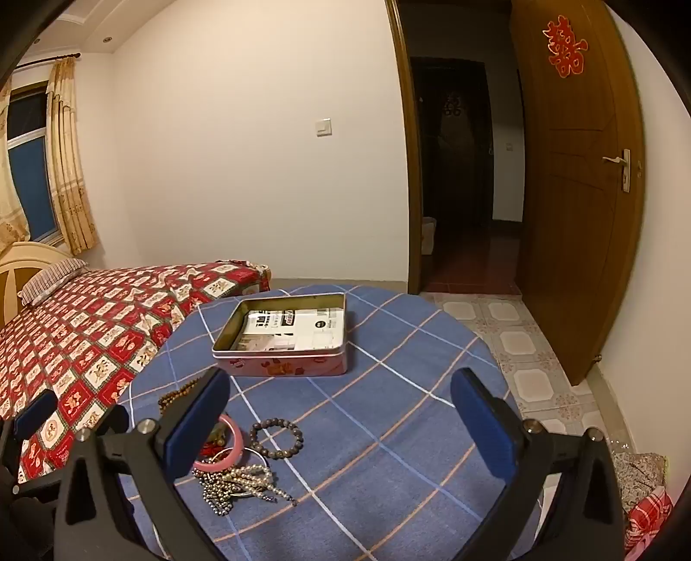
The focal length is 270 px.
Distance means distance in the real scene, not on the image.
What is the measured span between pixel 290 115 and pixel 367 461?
1583 millimetres

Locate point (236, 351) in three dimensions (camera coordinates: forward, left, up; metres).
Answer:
(0.350, 0.143, -0.081)

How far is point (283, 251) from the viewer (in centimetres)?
169.1

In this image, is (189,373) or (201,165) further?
(201,165)

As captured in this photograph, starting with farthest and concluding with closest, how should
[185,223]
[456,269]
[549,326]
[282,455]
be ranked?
[456,269], [185,223], [549,326], [282,455]

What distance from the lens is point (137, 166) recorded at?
60.14 inches

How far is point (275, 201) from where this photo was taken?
4.993 feet

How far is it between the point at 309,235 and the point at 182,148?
3.755 feet

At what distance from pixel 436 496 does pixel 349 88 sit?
159.1 centimetres

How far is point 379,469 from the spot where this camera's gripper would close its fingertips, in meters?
0.177

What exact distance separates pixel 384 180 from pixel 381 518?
1445 mm

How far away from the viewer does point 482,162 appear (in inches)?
94.25

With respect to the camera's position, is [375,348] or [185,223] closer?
[375,348]

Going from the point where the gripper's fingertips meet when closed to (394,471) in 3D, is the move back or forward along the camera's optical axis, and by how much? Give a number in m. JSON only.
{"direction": "forward", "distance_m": 0.091}

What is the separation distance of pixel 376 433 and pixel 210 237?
6.080 feet

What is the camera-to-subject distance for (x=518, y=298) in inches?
58.37

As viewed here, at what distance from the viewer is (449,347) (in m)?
0.360

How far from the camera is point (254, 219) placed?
1.608 meters

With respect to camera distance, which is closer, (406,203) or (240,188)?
(406,203)

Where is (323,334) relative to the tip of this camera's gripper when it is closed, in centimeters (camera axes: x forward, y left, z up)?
(31.1, 2.4, -2.9)

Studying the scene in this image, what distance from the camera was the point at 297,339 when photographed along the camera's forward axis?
434 millimetres

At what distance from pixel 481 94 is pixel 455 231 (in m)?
1.714

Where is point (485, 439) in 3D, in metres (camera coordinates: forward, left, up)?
(0.071, -0.051, -0.049)

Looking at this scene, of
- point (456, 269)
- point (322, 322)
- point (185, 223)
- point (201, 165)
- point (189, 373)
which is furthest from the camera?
point (456, 269)

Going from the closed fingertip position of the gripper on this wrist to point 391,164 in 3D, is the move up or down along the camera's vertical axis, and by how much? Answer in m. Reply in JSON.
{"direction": "up", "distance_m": 0.741}

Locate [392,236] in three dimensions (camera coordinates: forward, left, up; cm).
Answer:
(149.7, -32.2, 34.0)

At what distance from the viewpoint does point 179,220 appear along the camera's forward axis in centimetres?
171.8
